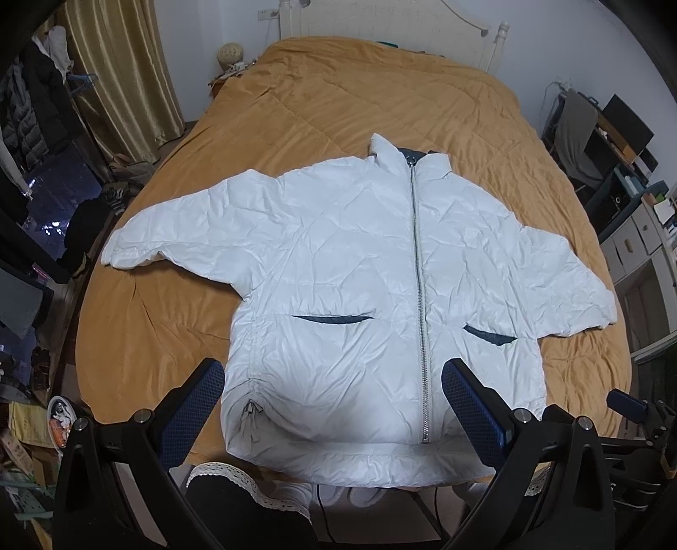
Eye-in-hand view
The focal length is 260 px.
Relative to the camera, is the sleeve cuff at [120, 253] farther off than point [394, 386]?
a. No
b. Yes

b. Yes

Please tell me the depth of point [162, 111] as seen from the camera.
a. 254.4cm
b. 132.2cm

b. 132.2cm

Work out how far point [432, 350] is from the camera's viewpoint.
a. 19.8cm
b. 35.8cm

b. 35.8cm

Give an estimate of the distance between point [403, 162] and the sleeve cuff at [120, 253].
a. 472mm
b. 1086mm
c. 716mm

c. 716mm

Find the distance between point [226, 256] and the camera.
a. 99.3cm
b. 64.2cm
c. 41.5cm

c. 41.5cm

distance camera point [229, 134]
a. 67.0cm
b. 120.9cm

a. 67.0cm

